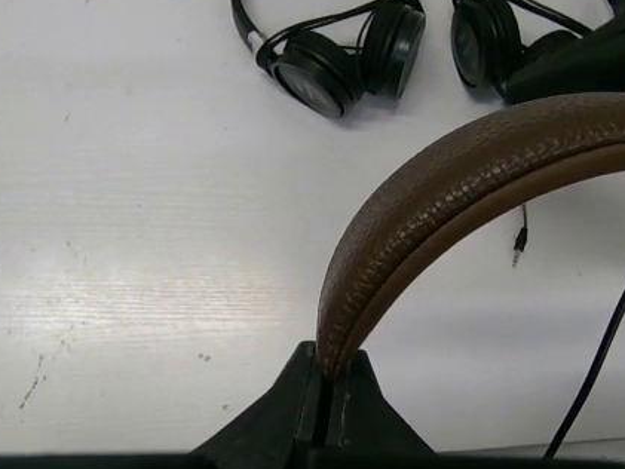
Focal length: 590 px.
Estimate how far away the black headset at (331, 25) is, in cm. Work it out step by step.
Real size ≈ 14.2 cm
Edge pixels: (236, 25), (423, 25)
Apparent size = 423 - 236 = 187 px
Depth = focal length * real size / apparent size = 590 * 14.2 / 187 = 44.8 cm
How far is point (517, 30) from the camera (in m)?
0.434
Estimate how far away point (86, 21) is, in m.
0.454
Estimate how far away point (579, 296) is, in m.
0.485
